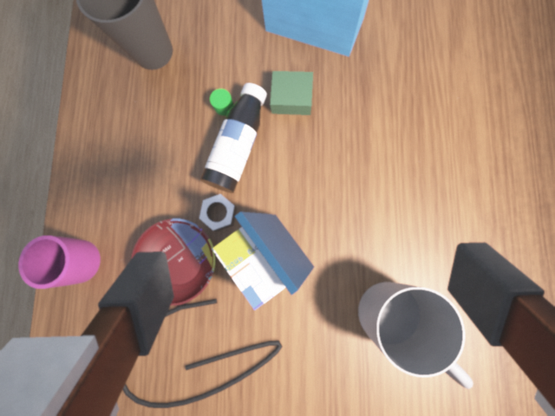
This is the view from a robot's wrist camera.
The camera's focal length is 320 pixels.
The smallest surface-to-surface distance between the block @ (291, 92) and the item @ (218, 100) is 0.05 metres.
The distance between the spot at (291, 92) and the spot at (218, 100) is 0.09 metres.
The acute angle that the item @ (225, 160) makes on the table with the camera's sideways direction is 70°.
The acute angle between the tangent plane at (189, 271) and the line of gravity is 90°.
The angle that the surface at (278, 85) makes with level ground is 0°.
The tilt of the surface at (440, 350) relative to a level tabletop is 90°.
